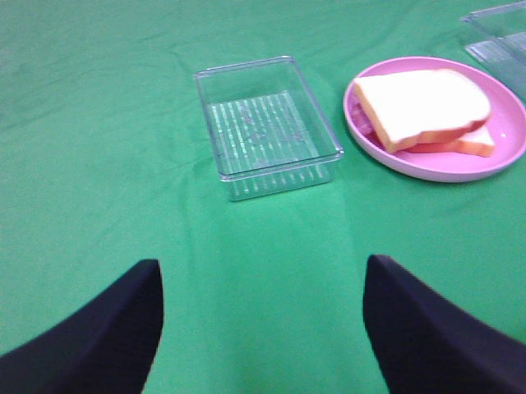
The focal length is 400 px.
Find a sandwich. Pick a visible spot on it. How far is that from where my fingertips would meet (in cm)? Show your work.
Where the fingertips would meet: at (261, 285), depth ~ 12.1 cm
Sandwich: at (422, 109), depth ~ 46.1 cm
Ahead = object depth - fingertip depth = 46.1 - 12.1 = 34.0 cm
Right of the fingertips ~ 18.3 cm
Down from the fingertips ~ -11.0 cm
Straight-line distance = sqrt(ahead**2 + right**2 + down**2) = sqrt(34.0**2 + 18.3**2 + (-11.0)**2) = 40.1 cm
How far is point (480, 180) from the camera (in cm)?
45.4
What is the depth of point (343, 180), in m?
0.460
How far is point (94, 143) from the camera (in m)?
0.510
